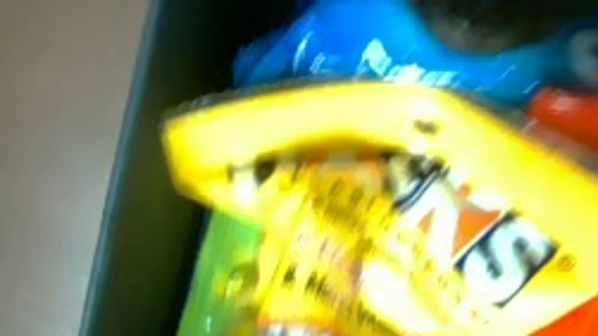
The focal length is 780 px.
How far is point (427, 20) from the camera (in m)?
0.17
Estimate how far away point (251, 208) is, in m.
0.18
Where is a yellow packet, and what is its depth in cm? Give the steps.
Location: (506, 232)
Edge pixels: (242, 100), (579, 302)
Span in pixels = √((579 - 242)² + (302 - 100)²) = 393 px
True span ≈ 8.7 cm
Distance from the camera = focal length × true span / span in pixels = 780 × 8.7 / 393 = 17.3 cm
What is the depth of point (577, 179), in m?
0.16
